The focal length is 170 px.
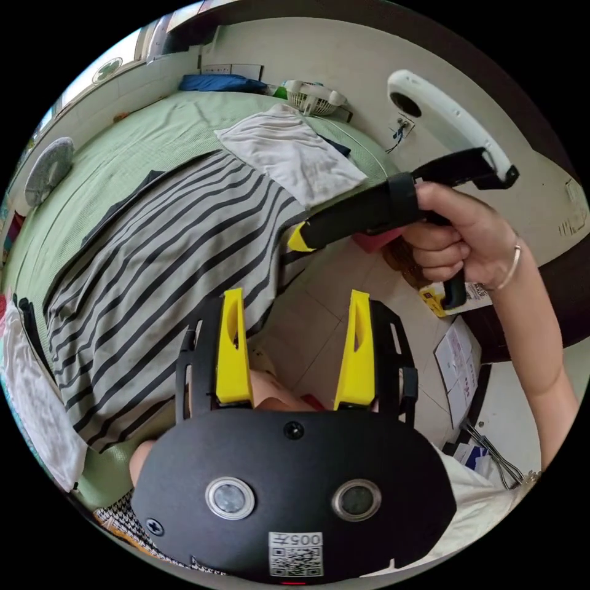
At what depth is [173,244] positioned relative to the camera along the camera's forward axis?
0.735ft

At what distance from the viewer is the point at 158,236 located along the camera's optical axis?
22.1 cm

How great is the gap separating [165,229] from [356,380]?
331 millimetres

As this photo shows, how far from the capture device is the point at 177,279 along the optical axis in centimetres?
22.2

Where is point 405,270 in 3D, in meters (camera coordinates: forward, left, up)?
(0.932, -0.659, 0.179)

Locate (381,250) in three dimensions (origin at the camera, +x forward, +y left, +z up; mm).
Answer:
(978, -520, 307)

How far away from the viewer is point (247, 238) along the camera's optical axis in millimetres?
259

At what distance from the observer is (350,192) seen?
37.1 centimetres

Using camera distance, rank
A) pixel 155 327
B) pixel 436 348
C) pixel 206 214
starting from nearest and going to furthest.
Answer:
pixel 155 327
pixel 206 214
pixel 436 348

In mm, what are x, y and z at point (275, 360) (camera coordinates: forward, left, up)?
(692, 93, -252)

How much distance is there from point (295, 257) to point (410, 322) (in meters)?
0.97

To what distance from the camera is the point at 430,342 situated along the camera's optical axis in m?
0.93

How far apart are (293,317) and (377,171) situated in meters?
0.65

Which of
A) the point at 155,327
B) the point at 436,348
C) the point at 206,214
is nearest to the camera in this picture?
the point at 155,327

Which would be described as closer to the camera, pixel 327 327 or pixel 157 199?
pixel 157 199

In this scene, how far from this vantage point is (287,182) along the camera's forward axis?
30.5 centimetres

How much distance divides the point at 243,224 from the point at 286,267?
0.341ft

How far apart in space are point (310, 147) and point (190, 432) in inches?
20.51

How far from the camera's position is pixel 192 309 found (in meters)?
0.22

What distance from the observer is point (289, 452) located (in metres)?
0.04

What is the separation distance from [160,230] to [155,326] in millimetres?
160

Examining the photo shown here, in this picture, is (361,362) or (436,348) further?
(436,348)

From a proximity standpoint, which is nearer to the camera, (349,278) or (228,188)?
(228,188)
